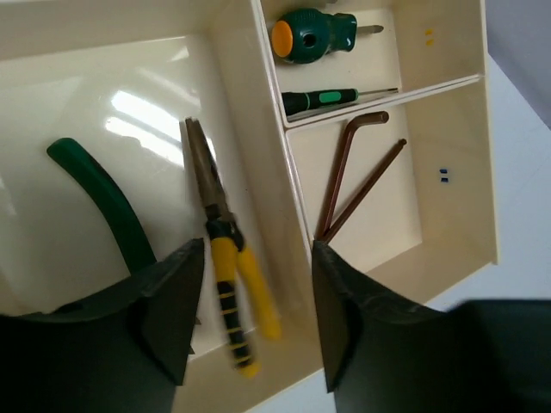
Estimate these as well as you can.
how much further does the gripper need to advance to be level with the stubby green screwdriver at pixel [314, 34]
I need it in cm.
14.4 centimetres.
Sideways move to line up with the stubby green screwdriver at pixel [314, 34], please. I need it in cm.
3.4 centimetres right.
